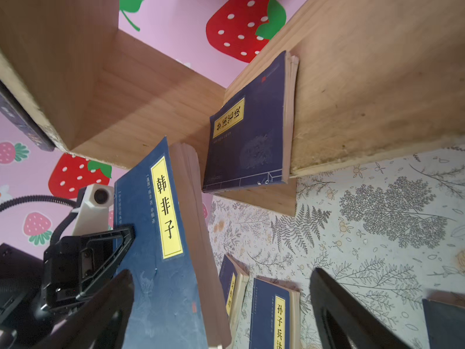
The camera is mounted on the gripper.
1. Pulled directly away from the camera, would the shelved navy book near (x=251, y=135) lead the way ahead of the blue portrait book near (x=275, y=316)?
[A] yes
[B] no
B
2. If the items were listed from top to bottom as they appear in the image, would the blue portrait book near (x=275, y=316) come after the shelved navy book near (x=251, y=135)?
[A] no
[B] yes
B
